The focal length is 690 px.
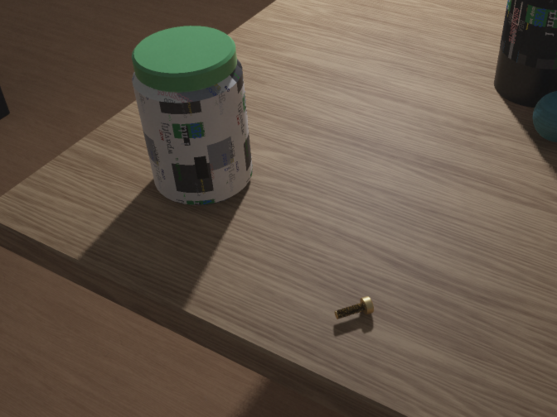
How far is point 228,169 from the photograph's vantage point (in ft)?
1.714

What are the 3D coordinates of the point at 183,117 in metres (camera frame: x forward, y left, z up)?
(0.482, 0.066, 0.063)

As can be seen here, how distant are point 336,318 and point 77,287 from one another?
1093 mm

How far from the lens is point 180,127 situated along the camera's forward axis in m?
0.488

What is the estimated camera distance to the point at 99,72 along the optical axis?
210.7cm

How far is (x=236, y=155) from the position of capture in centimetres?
52.2

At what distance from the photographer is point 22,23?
2.386 meters

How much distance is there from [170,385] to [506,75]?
2.808 ft

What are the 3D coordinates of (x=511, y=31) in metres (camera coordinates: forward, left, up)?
(0.597, -0.203, 0.155)

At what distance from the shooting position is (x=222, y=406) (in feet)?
3.943

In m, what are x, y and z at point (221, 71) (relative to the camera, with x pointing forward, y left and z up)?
(0.476, 0.039, 0.094)

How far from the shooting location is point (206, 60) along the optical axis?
18.74 inches

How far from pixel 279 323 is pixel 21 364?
994 millimetres

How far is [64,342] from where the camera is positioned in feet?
4.361

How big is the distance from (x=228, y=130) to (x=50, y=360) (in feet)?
3.111

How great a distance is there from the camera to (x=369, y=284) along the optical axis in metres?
0.470

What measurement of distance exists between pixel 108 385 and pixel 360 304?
914 mm
